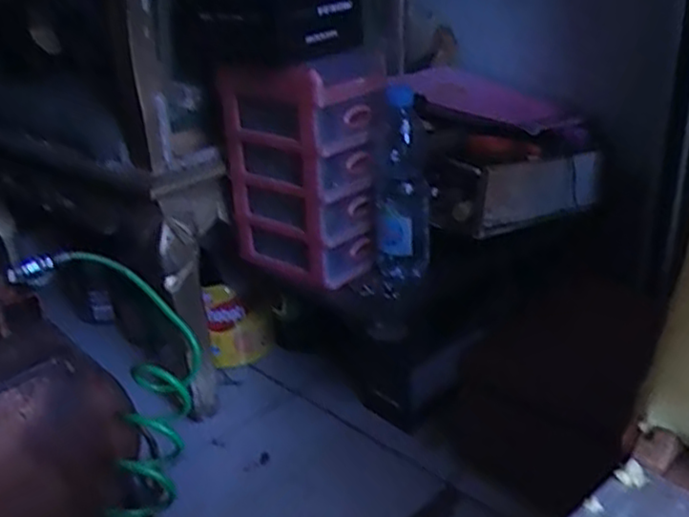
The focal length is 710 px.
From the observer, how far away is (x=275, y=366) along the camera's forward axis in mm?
1125

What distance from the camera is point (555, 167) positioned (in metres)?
0.93

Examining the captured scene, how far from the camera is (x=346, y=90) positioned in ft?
2.65

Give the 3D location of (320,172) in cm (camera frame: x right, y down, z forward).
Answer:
(-2.8, -10.0, 82.8)

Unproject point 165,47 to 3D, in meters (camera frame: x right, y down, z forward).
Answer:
(-0.212, -0.251, 0.847)

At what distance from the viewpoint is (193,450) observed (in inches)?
40.00

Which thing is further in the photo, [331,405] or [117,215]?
[331,405]

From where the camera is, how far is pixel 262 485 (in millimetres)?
954

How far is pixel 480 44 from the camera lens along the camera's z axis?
1.14m

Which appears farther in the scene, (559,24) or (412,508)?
(559,24)

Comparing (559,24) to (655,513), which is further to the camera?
(559,24)

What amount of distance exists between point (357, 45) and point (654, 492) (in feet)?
1.91

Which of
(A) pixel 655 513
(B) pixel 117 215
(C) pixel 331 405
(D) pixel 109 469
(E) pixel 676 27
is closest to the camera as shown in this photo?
(A) pixel 655 513

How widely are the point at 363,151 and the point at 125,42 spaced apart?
29.3 centimetres

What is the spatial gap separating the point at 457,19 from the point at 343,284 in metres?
0.51

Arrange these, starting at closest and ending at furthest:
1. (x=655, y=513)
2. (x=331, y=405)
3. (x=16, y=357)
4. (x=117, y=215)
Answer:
(x=655, y=513) → (x=16, y=357) → (x=117, y=215) → (x=331, y=405)

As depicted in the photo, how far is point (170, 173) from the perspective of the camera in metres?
0.91

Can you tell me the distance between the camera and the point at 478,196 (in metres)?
0.83

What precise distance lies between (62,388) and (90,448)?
0.235 ft

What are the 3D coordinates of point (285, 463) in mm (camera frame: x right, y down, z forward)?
(-81, 283, 985)

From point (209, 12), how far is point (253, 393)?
0.58 metres

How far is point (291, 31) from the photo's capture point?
0.74m

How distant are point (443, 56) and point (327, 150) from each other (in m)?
0.46
